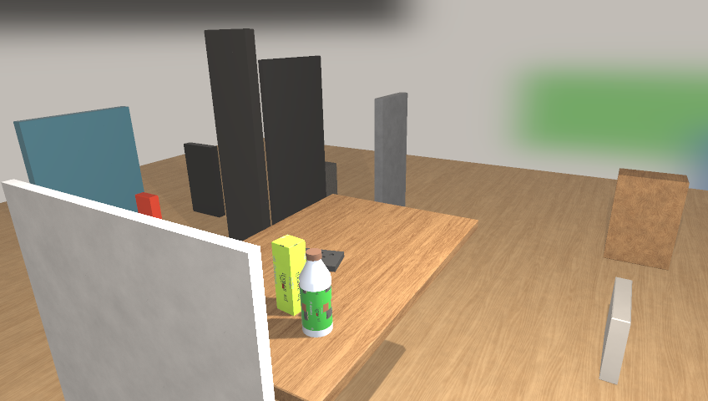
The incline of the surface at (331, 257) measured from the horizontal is 1 degree.
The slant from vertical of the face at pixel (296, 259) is 0 degrees.
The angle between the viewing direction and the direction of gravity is 70 degrees.
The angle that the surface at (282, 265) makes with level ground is 90 degrees.
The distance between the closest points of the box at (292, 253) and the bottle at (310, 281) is 37 millimetres.
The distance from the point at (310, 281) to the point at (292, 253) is 89 millimetres.
